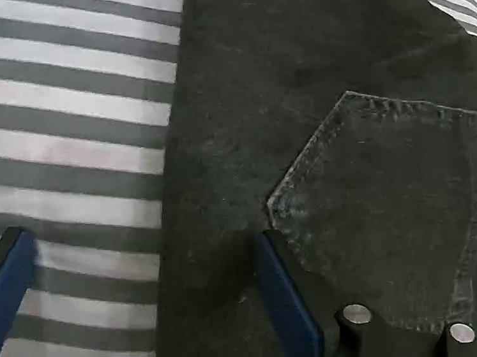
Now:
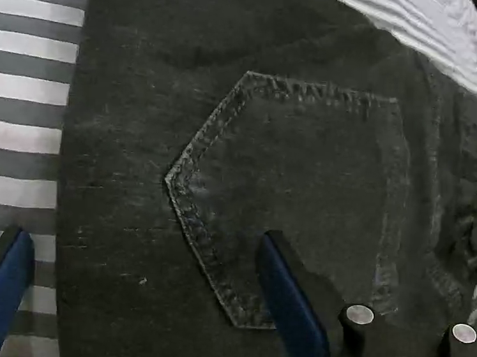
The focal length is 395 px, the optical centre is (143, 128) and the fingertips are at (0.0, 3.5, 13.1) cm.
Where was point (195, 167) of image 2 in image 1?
[295, 189]
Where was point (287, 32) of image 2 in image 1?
[383, 46]
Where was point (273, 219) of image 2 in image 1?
[365, 240]
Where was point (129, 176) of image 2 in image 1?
[236, 201]
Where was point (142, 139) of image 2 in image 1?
[247, 162]
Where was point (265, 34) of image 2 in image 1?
[362, 49]
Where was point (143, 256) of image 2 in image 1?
[243, 276]
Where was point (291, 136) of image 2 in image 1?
[385, 156]
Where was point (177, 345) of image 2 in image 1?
out of view
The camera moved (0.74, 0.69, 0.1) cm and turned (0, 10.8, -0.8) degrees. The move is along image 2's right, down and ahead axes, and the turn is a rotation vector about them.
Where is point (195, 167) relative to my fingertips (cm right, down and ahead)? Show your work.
In image 1: (295, 189)
Lens distortion: too large to triangulate
Depth ≈ 13.5 cm
Right of the camera = (x - centre x) · depth / focal length = (195 - 143) · 13.5 / 395 = 1.8 cm
Down from the camera = (y - centre y) · depth / focal length = (167 - 128) · 13.5 / 395 = 1.3 cm
From the fingertips = (right, down, depth) - fingertips = (1.8, 1.3, 13.5) - (0.0, 3.5, 13.1) = (1.8, -2.2, 0.4) cm
If I closed now, would that point be between the fingertips? no
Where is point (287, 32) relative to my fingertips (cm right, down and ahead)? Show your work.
In image 1: (383, 46)
Lens distortion: too large to triangulate
Depth ≈ 17.6 cm
Right of the camera ≈ 6.9 cm
Down from the camera ≈ -4.6 cm
From the fingertips = (right, down, depth) - fingertips = (6.9, -4.6, 17.6) - (0.0, 3.5, 13.1) = (6.9, -8.1, 4.5) cm
If I closed now, would that point be between the fingertips? no
